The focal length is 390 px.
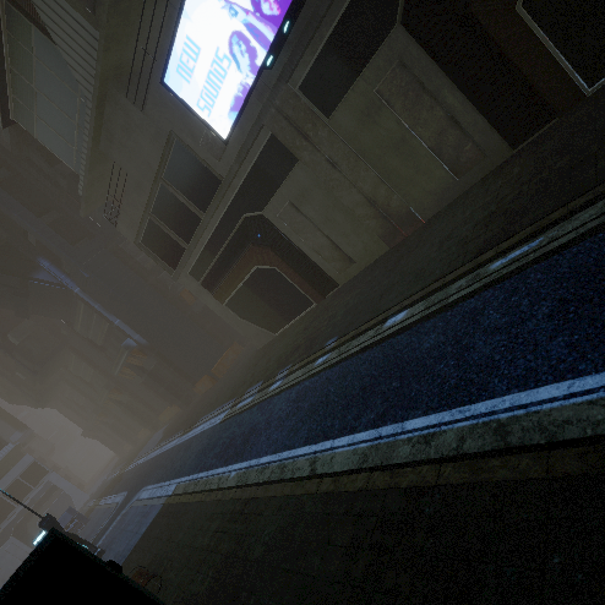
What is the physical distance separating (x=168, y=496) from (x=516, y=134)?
16.5 meters

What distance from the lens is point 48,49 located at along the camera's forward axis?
16.5m

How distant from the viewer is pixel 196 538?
29.5 feet

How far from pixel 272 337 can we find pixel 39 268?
1860cm

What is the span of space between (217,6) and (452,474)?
13267 mm

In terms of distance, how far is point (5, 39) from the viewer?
1712 centimetres

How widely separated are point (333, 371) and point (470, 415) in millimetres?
5250

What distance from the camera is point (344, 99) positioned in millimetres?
11882

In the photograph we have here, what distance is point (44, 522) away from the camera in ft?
52.0

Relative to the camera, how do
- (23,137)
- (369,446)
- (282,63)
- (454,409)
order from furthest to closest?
(23,137), (282,63), (369,446), (454,409)

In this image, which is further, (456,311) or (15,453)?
(15,453)

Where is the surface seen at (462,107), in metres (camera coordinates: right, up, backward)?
(4.14, 5.02, -10.68)

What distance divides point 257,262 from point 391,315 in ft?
31.7

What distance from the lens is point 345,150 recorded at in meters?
12.7

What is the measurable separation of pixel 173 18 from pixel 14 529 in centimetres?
5993

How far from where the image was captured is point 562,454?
11.2ft

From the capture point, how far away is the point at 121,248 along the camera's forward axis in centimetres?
2776

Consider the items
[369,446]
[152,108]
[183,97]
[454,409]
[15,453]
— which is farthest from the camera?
[15,453]

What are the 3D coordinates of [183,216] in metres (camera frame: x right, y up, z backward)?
(-5.60, 3.96, -18.59)

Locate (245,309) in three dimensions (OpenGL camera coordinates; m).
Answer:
(-3.04, -0.43, -20.80)

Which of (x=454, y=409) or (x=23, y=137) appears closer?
(x=454, y=409)

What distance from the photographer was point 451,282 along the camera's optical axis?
8152 millimetres

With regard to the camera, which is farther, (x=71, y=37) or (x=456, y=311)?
(x=71, y=37)
